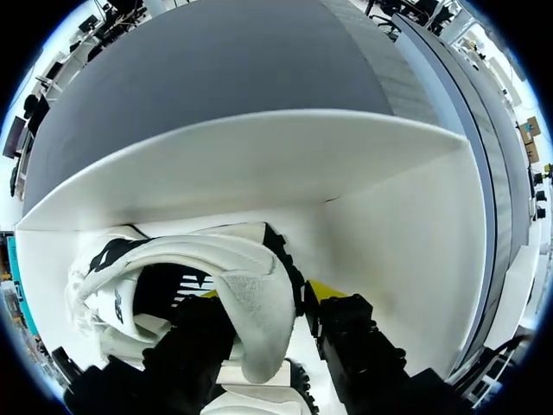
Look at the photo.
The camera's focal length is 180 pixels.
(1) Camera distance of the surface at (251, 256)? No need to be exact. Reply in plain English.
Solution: The estimated depth of the surface at (251, 256) from the camera is 0.09 metres.
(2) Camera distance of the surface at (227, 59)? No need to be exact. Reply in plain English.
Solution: The estimated depth of the surface at (227, 59) from the camera is 0.18 metres.
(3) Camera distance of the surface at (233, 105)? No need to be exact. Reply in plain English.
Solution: The estimated depth of the surface at (233, 105) from the camera is 0.18 metres.
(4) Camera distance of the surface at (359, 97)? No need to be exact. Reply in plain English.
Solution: The estimated depth of the surface at (359, 97) from the camera is 0.18 metres.
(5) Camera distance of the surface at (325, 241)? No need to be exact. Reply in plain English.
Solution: The estimated depth of the surface at (325, 241) from the camera is 0.16 metres.
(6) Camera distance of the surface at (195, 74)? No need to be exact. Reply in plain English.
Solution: The estimated depth of the surface at (195, 74) from the camera is 0.18 metres.
